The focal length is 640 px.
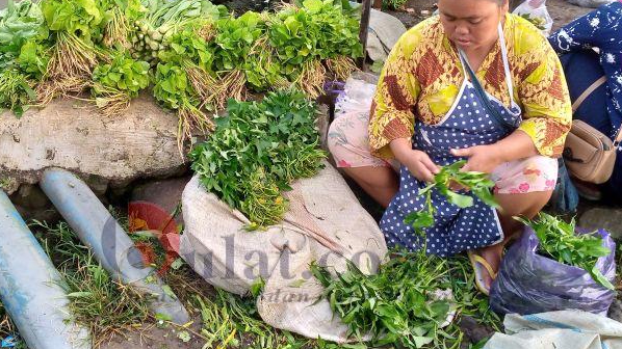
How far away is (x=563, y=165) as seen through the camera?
322 cm

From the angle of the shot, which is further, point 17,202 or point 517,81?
point 17,202

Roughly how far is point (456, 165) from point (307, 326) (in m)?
0.93

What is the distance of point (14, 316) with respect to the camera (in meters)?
2.70

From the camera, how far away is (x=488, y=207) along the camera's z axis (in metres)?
2.97

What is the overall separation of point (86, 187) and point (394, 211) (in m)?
1.59

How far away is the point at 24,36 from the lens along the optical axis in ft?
11.0

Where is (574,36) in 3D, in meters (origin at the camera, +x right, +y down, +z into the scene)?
(1.28, -0.67, 3.24)

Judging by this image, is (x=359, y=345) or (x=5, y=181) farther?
(x=5, y=181)

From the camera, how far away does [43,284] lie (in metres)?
2.77

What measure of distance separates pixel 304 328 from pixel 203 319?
0.46m

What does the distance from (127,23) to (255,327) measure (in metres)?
1.80

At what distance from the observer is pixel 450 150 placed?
9.52 feet

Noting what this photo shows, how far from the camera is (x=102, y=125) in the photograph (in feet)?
10.9

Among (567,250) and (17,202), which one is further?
(17,202)

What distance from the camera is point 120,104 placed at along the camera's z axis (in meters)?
3.38

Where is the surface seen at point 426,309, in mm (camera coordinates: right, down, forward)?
(505, 589, 2837)

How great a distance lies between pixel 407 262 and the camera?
3082mm

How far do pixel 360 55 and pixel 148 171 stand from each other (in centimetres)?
153

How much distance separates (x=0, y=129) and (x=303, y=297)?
177 centimetres

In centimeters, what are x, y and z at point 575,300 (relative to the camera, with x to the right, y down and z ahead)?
(108, 52, 269)
